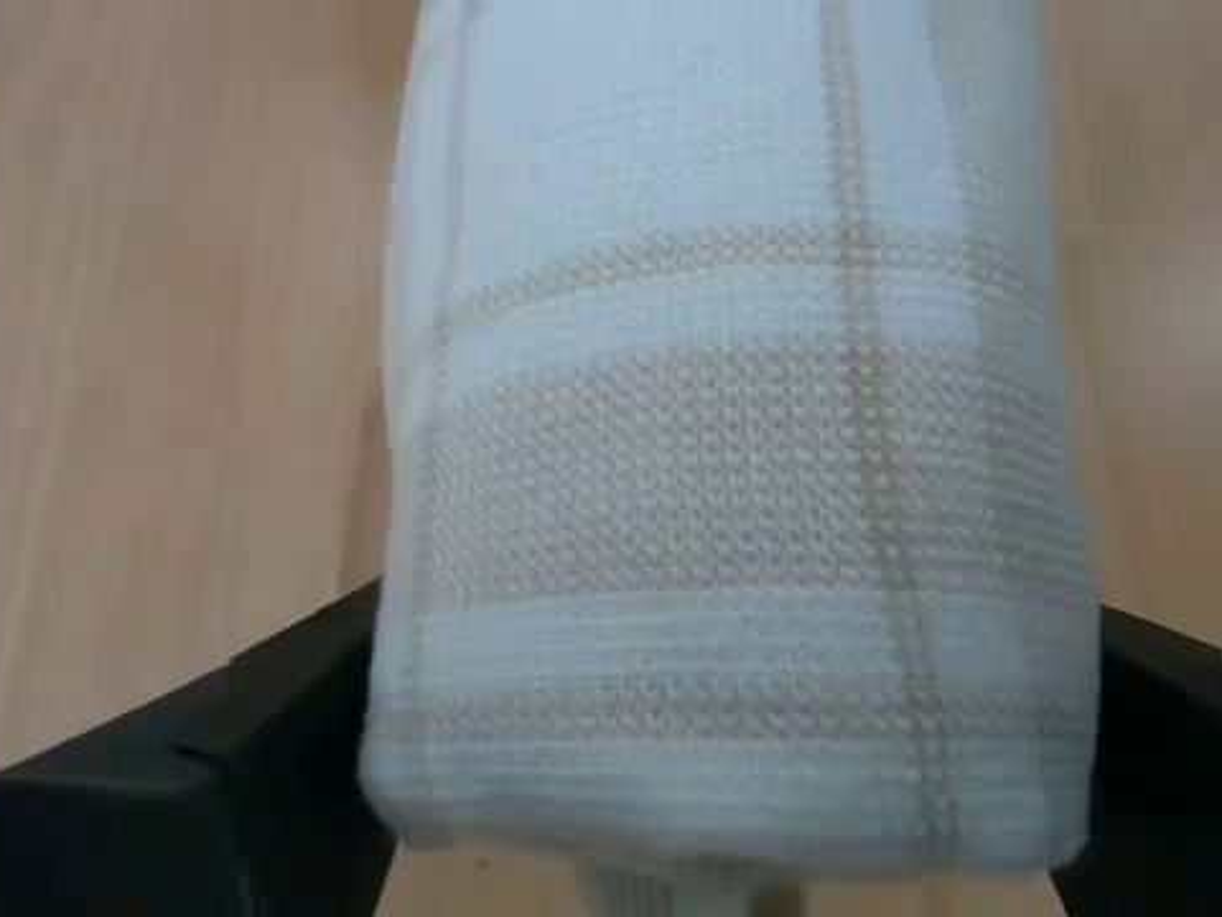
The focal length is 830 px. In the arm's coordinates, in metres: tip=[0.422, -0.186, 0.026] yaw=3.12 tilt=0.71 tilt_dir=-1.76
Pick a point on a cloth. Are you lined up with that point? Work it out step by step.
Cloth: pixel (737, 650)
Going straight down, the gripper lands at: (699, 611)
Gap right in the image ≈ -0.006 m (measured in the arm's xy plane; from this camera angle, the point appears right of the landing spot)
Gap up in the image ≈ -0.010 m
Image right, in the arm's axes = (cos(yaw), sin(yaw)) = (cos(3.12), sin(3.12)) = (-1.000, 0.022)
Image up, in the arm's axes = (-sin(yaw), cos(yaw)) = (-0.022, -1.000)
Move = gap right × image right + gap up × image up = -0.006 × (-1.000, 0.022) + (-0.010) × (-0.022, -1.000) = (0.006, 0.010) m
New position = tip + move = (0.422, -0.186) + (0.006, 0.010) = (0.428, -0.176) m
Length of the move = √(0.006² + 0.010²) = 0.012 m
Lined up (within 0.02 m)? 0.012 < 0.02, so yes
